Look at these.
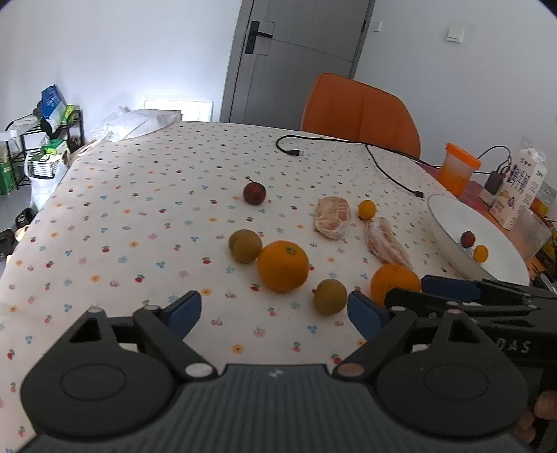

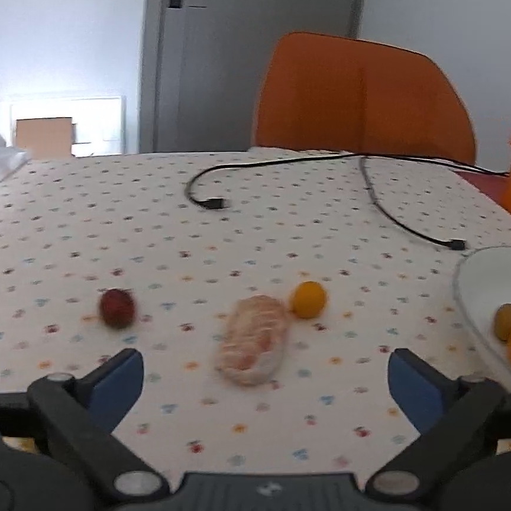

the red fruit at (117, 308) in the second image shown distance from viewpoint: 25.9 cm
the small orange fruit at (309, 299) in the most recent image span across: 2.6 cm
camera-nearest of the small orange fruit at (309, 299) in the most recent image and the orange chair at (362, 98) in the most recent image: The small orange fruit
